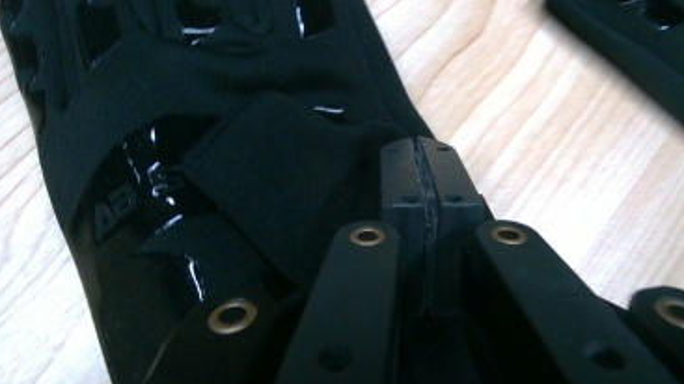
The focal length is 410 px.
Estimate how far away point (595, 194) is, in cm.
12.5
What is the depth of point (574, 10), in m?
0.138
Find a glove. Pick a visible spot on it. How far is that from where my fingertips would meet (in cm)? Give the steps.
Where the fingertips would meet: pixel (422, 186), depth ≈ 11.2 cm
Glove: pixel (218, 107), depth ≈ 10.6 cm
Forward = object depth - fingertip depth = 10.6 - 11.2 = -0.6 cm
Right of the fingertips ≈ -5.4 cm
Down from the fingertips ≈ -2.1 cm
Total distance = √(forward² + right² + down²) = √((-0.6)² + (-5.4)² + (-2.1)²) = 5.8 cm
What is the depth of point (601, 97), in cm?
13.7
